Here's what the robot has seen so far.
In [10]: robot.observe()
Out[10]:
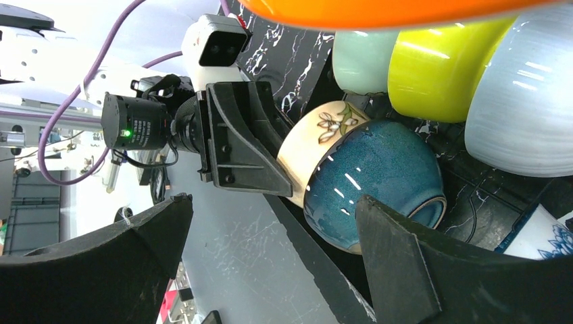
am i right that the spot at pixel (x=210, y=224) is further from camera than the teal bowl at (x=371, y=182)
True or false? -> true
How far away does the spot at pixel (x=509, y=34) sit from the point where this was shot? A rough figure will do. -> about 0.14 meters
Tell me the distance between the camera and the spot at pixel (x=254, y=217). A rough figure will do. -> about 0.52 meters
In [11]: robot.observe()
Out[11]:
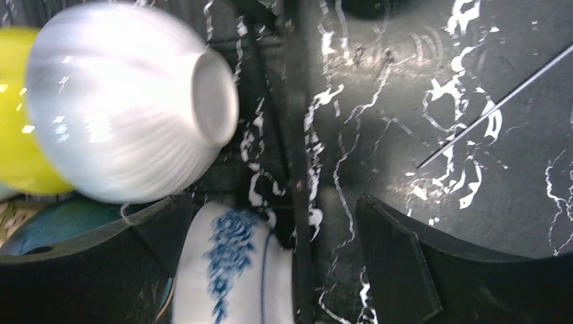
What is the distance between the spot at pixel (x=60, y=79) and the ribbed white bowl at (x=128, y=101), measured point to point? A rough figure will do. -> about 0.03 meters
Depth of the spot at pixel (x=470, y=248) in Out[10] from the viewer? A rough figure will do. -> about 0.08 meters
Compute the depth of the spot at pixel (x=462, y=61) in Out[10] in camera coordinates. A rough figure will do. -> about 0.18 meters
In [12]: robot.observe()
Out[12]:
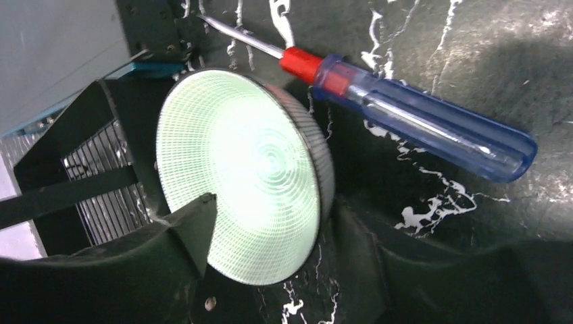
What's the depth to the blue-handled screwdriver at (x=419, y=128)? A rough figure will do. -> about 0.13 meters
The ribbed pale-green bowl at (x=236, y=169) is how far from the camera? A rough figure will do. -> about 0.17 meters
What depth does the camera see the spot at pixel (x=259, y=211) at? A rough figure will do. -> about 0.17 meters
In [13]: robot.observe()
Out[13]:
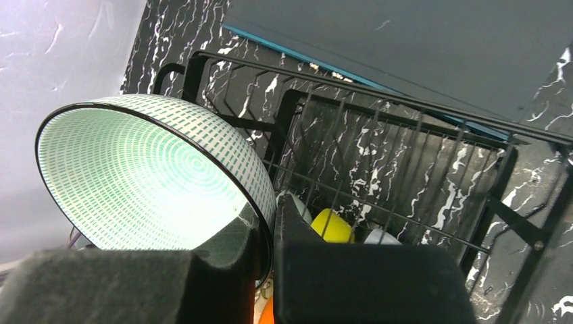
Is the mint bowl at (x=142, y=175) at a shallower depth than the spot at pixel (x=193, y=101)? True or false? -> true
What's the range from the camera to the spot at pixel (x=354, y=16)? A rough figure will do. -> about 0.39 meters
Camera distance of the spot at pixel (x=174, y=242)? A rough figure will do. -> about 0.17 meters
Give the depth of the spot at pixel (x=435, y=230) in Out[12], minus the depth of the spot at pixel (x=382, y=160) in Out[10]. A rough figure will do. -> -0.06 meters
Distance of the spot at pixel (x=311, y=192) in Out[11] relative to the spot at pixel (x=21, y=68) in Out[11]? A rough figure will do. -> about 0.20 meters
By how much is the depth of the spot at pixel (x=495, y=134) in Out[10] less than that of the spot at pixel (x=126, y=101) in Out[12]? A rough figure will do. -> 0.03 meters
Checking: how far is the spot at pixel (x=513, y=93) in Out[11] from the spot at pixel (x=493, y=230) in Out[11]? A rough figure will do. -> about 0.10 meters
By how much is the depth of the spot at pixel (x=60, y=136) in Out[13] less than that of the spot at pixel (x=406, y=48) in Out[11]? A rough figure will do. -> 0.08 meters
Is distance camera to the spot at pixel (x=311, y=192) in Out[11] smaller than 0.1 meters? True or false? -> false
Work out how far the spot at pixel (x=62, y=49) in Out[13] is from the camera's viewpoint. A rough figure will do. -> about 0.56 meters
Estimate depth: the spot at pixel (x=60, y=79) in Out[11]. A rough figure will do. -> about 0.13 meters
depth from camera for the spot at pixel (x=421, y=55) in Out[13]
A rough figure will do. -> about 0.35 meters
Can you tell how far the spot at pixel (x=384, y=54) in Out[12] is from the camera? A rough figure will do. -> about 0.14 meters
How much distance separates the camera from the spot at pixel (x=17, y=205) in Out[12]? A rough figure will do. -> about 0.13 meters
